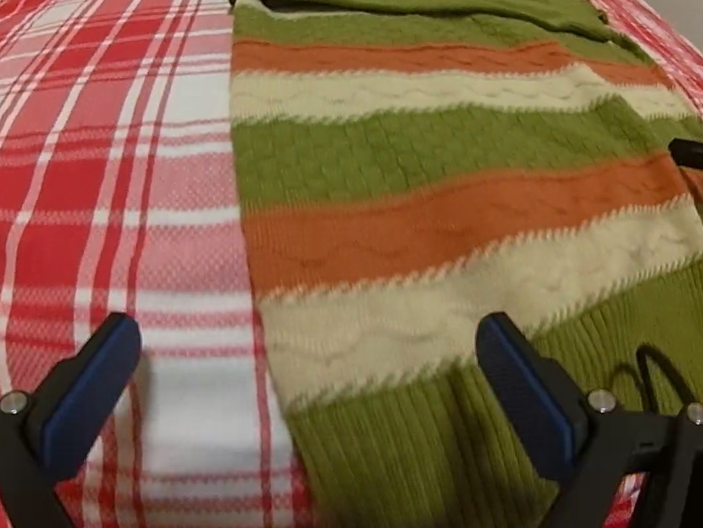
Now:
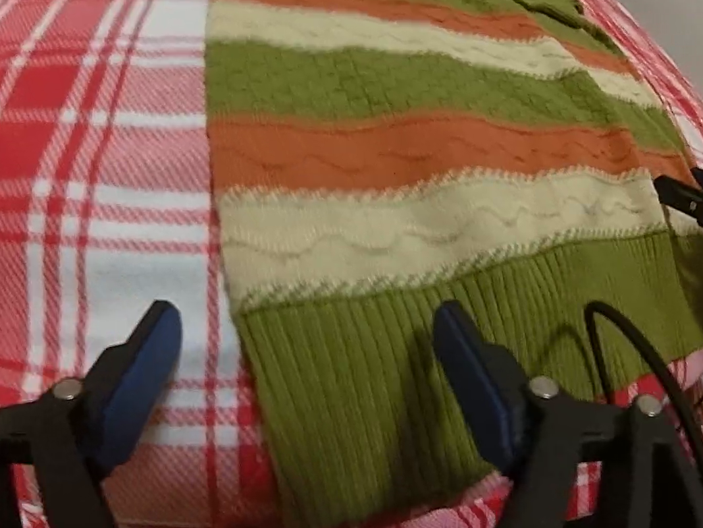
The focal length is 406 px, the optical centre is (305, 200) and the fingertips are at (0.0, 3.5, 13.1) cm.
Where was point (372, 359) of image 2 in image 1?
[420, 445]
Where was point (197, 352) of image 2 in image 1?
[251, 447]
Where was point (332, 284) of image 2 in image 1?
[378, 378]
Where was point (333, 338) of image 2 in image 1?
[381, 431]
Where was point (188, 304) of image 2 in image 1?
[238, 405]
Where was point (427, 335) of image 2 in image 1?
[474, 415]
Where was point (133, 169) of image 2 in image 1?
[171, 273]
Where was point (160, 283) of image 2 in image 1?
[209, 387]
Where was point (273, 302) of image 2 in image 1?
[321, 404]
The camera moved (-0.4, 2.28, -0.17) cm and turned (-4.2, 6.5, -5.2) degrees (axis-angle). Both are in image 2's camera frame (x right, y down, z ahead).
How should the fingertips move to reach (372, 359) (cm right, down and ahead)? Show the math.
Match in image 1: (420, 445)
Lens distortion: too large to triangulate
Depth ≈ 12.0 cm
Right of the camera ≈ 2.1 cm
Down from the camera ≈ 5.0 cm
Offset = (right, down, depth) − fingertips = (2.1, 5.0, 12.0) − (0.0, 3.5, 13.1) = (2.1, 1.5, -1.1) cm
If I closed now, would that point be between the fingertips? maybe
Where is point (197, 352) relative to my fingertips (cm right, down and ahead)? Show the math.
Match in image 1: (251, 447)
Lens distortion: too large to triangulate
Depth ≈ 11.8 cm
Right of the camera ≈ -3.4 cm
Down from the camera ≈ 4.8 cm
Offset = (right, down, depth) − fingertips = (-3.4, 4.8, 11.8) − (0.0, 3.5, 13.1) = (-3.4, 1.3, -1.3) cm
If I closed now, would that point be between the fingertips? maybe
